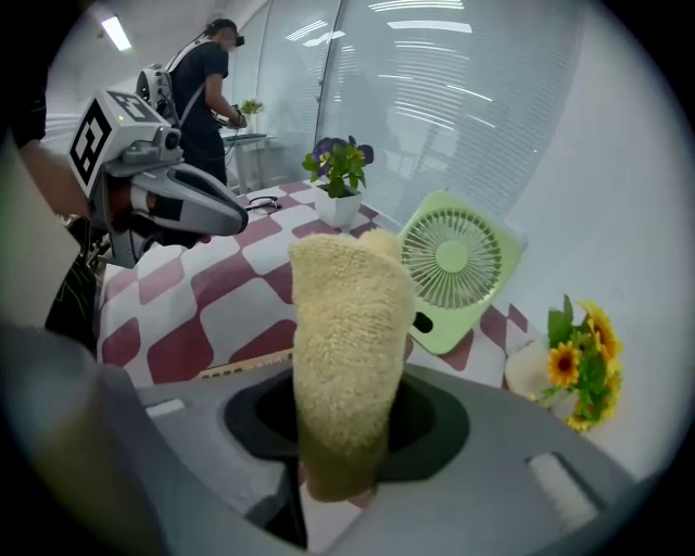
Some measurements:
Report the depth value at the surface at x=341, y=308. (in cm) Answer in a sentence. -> I'd estimate 6.5 centimeters.
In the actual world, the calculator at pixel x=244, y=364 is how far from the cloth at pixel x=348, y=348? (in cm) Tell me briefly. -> Roughly 12.1 centimeters.
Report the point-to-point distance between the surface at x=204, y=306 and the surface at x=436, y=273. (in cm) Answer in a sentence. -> It comes to 27.4 centimeters.
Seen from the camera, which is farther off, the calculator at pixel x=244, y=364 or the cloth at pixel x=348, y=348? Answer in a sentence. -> It's the calculator.
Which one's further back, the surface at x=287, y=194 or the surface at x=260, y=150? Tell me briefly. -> the surface at x=260, y=150
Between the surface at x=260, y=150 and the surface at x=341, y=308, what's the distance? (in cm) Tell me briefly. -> Straight line: 198.9 centimeters.
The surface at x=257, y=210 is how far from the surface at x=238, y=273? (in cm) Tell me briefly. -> Just about 17.9 centimeters.
